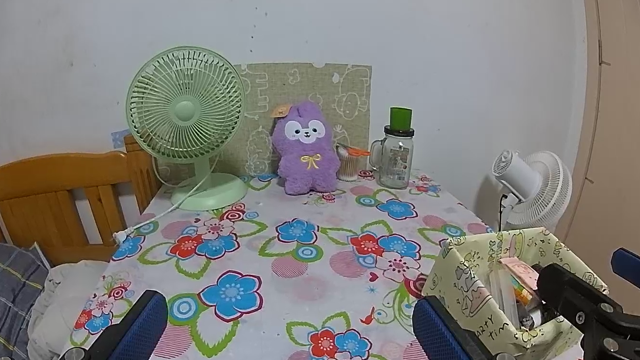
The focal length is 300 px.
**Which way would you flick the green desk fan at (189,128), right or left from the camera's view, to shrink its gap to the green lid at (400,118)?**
right

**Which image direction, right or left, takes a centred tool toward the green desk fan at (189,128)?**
left

